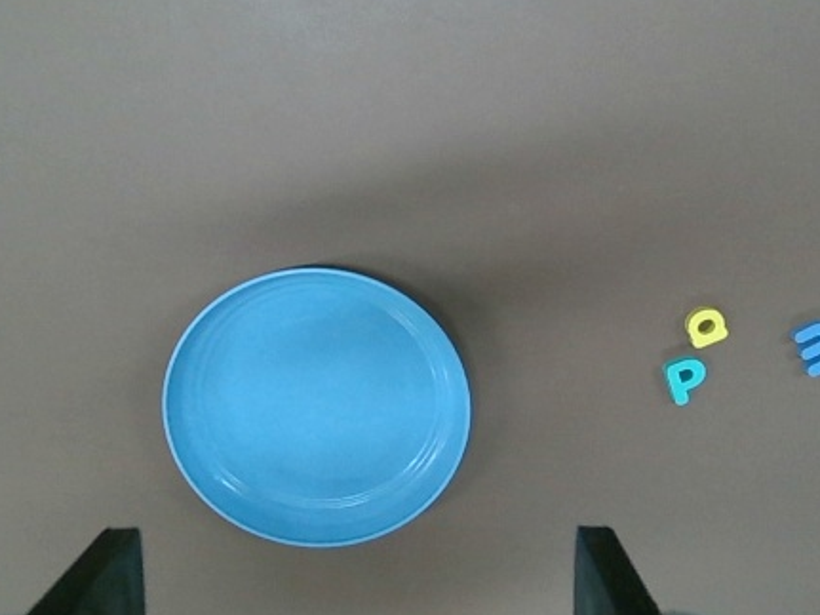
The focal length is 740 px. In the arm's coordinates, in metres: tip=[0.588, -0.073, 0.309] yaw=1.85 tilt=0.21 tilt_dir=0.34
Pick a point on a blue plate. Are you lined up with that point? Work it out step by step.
Blue plate: at (318, 391)
Spot straight below the gripper: (383, 217)
Offset right in the image: about -0.045 m
Offset up in the image: about -0.115 m
Image right, in the arm's axes = (cos(yaw), sin(yaw)) = (cos(1.85), sin(1.85)) = (-0.276, 0.961)
Image up, in the arm's axes = (-sin(yaw), cos(yaw)) = (-0.961, -0.276)
Move = offset right * image right + offset up * image up = -0.045 * (-0.276, 0.961) + (-0.115) * (-0.961, -0.276) = (0.123, -0.012) m
Goal = tip + move = (0.588, -0.073) + (0.123, -0.012) = (0.711, -0.085) m
Distance to move = sqrt(0.123^2 + (-0.012)^2) = 0.124 m
Lined up (within 0.02 m)? 0.124 >= 0.02, so no
